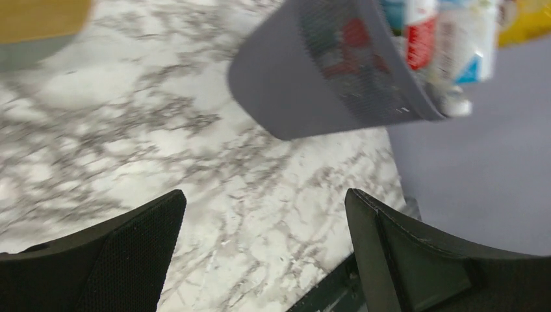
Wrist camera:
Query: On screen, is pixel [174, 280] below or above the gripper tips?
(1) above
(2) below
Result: 2
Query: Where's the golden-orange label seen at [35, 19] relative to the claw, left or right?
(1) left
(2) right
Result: 1
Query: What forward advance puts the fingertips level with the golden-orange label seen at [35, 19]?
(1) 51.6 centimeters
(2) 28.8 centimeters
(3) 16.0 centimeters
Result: 3
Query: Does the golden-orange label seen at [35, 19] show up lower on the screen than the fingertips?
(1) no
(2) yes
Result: 1
